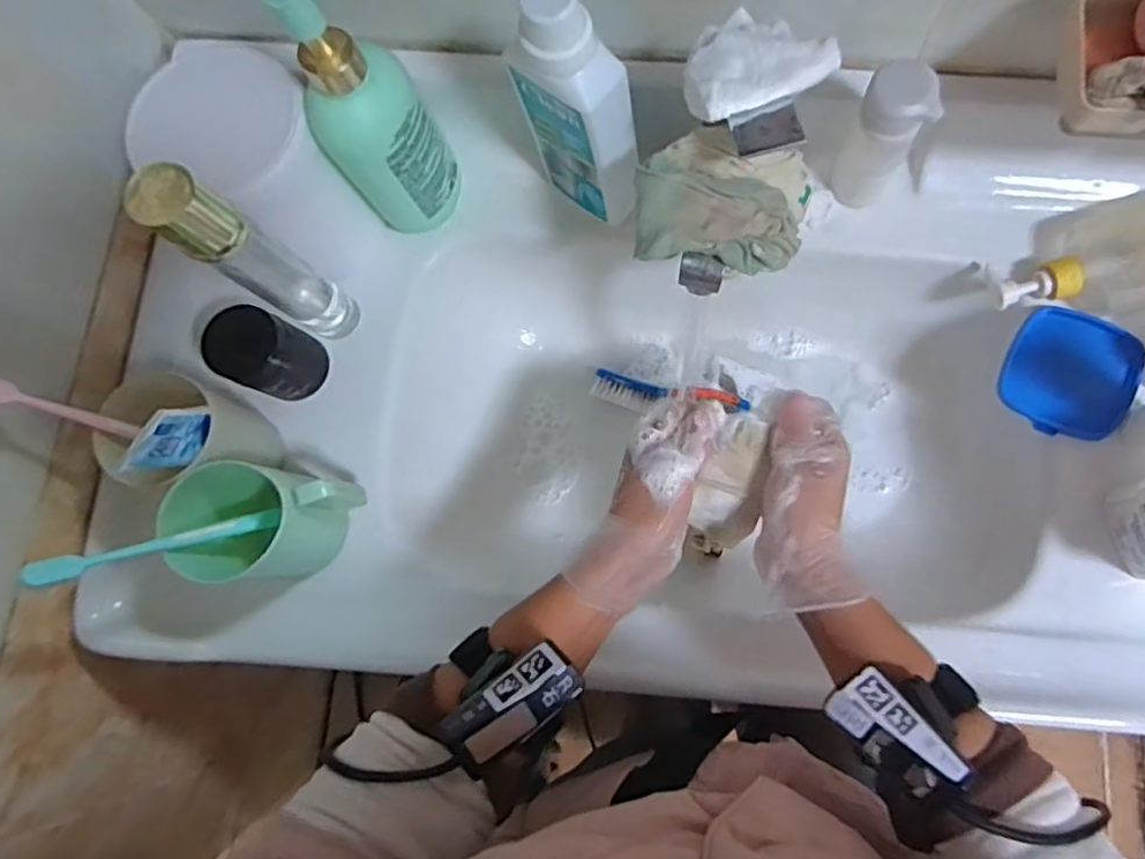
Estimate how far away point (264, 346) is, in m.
0.49
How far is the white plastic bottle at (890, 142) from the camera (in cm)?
50.5
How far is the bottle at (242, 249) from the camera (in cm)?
47.0
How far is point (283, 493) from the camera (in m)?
0.45
